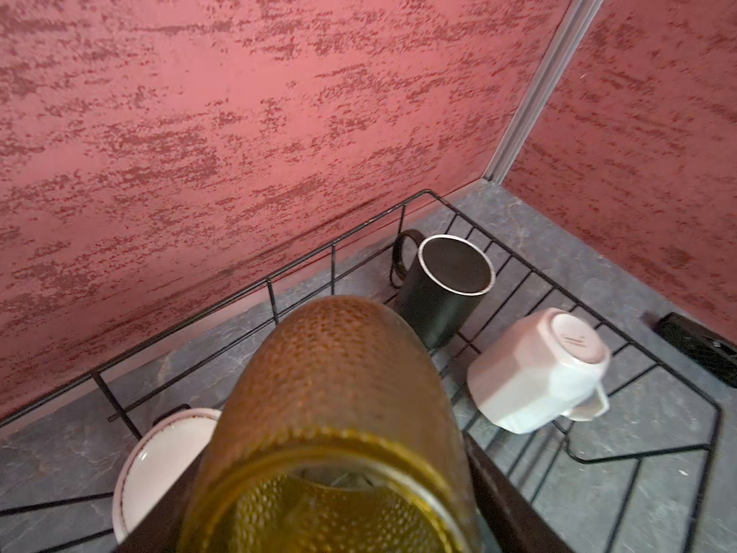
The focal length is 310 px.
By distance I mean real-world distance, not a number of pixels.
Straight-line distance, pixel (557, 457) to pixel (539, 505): 5.6 cm.
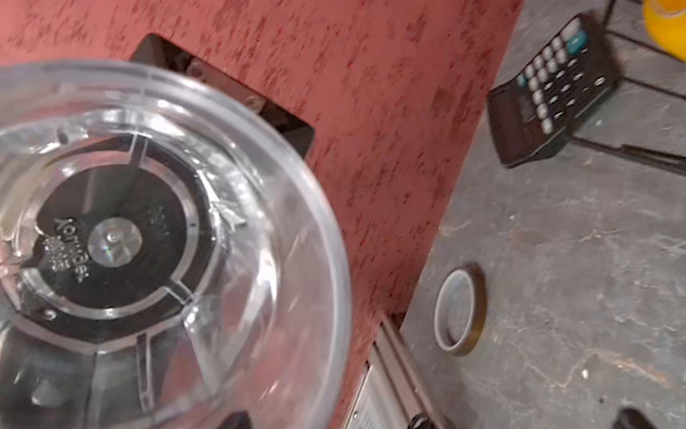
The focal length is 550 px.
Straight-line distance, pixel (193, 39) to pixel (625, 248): 53.9 cm.
